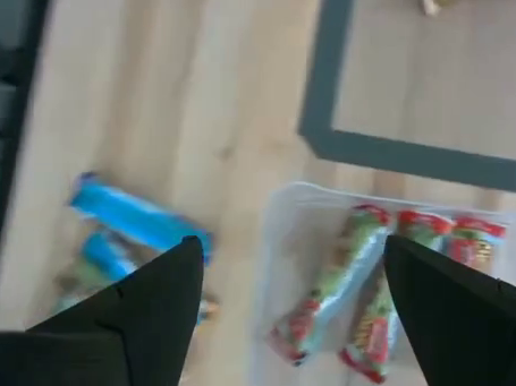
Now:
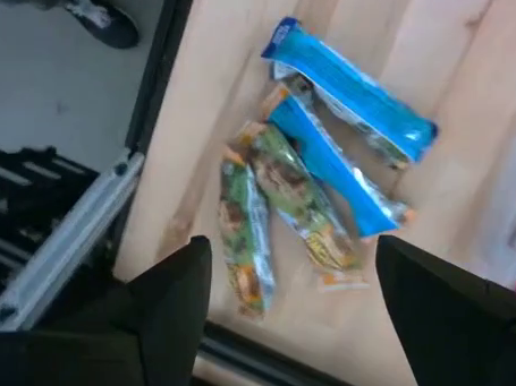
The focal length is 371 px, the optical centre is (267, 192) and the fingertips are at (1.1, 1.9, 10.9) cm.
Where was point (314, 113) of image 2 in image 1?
[114, 242]
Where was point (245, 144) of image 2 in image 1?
[68, 276]
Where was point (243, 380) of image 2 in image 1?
out of view
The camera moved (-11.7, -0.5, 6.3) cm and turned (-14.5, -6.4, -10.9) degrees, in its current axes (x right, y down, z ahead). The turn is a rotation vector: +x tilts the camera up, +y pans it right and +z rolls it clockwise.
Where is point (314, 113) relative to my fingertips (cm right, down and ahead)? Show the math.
Same point in image 1: (114, 242)
Lens distortion: small
Without the rotation = (114, 242) rotated by (14.5, 6.4, 10.9) degrees = (162, 123)
Disparity in x = 162 − 314 = -152 px
Pixels from centre = 162 − 267 = -105 px
Depth = (focal length × move right − pixels from centre × move ahead) ÷ disparity = (371 × (-11.7) − (-105) × 6.3) ÷ (-152) = (-4340.7 − (-661.5)) ÷ (-152) = -3679.2 ÷ (-152) = 24.2 cm
Right of the camera = (x − centre x) × depth ÷ focal length = (314 − 267) × 24.2 ÷ 371 = 3.1 cm
Down from the camera = (y − centre y) × depth ÷ focal length = (113 − 192) × 24.2 ÷ 371 = -5.2 cm
Offset = (right, down, depth) − fingertips = (3.1, -5.2, 24.2) − (1.1, 1.9, 10.9) = (2.0, -7.1, 13.3) cm
If I closed now, would that point be between the fingertips? no
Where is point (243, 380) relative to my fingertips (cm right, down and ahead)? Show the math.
Same point in image 1: out of view, so can't triangulate
Estimated depth ≈ 29.2 cm
Right of the camera ≈ -2.0 cm
Down from the camera ≈ 15.0 cm
Offset = (right, down, depth) − fingertips = (-2.0, 15.0, 29.2) − (1.1, 1.9, 10.9) = (-3.1, 13.1, 18.3) cm
If I closed now, would that point be between the fingertips? no
